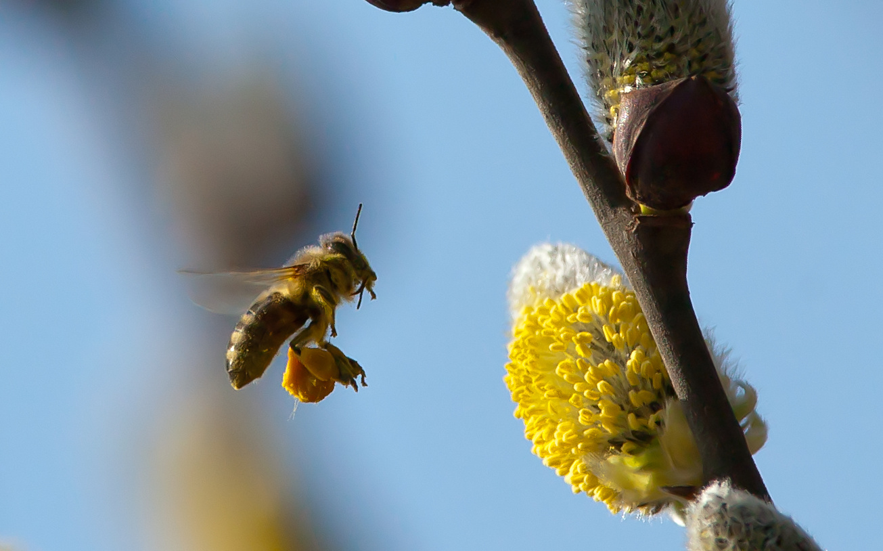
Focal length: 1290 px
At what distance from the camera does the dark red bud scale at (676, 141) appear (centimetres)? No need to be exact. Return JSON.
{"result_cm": 7}
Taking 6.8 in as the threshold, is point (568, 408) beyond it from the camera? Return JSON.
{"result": false}
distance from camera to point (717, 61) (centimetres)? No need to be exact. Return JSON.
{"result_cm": 8}
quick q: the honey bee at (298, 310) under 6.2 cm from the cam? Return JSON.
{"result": false}
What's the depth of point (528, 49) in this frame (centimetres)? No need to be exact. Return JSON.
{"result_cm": 8}
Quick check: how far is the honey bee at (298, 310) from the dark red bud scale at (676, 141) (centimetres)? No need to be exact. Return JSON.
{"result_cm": 3}
